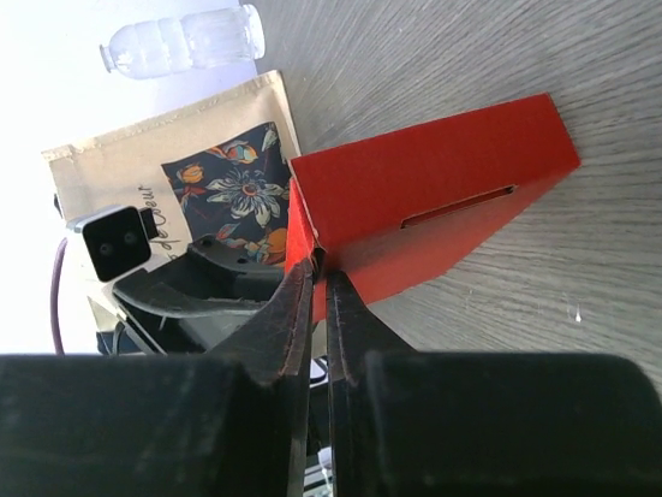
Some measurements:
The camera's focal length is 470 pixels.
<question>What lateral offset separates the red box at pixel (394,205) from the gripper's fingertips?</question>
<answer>Right by 2.0 centimetres.</answer>
